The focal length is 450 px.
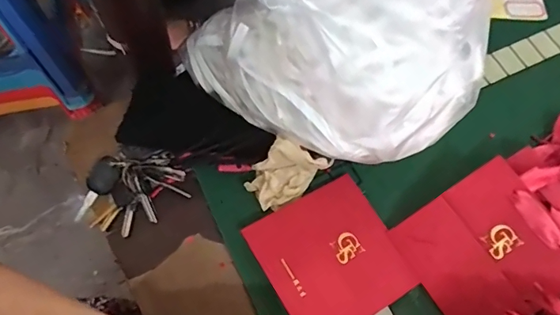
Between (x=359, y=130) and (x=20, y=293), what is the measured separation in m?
0.314

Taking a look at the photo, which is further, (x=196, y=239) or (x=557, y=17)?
(x=557, y=17)

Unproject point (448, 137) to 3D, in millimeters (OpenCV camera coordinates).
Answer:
(203, -24, 547)

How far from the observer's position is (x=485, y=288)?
44.8cm

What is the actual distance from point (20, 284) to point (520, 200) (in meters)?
0.459

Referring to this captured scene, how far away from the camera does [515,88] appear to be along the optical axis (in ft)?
1.897

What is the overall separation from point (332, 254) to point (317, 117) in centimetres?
15.7

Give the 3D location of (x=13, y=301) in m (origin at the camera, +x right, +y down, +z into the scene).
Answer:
(-0.211, 0.114, 0.359)

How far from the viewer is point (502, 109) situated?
562 millimetres

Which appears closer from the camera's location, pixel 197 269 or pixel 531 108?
pixel 197 269

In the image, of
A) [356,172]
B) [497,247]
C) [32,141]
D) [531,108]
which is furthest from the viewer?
[32,141]

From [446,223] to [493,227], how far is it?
0.144 ft

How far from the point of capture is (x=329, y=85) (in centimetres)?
39.6

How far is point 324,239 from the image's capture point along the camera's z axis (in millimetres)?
478

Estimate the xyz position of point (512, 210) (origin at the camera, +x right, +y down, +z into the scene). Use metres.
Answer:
(0.230, 0.053, 0.448)

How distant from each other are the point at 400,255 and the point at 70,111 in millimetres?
825

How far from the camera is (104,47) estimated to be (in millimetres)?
1178

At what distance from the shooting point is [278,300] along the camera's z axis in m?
0.469

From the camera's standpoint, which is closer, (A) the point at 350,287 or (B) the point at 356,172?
(A) the point at 350,287

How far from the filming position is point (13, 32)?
859 mm

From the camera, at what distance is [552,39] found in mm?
612

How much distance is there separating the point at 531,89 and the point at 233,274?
1.433 feet

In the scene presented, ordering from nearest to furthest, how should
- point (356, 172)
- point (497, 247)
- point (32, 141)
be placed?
point (497, 247) → point (356, 172) → point (32, 141)
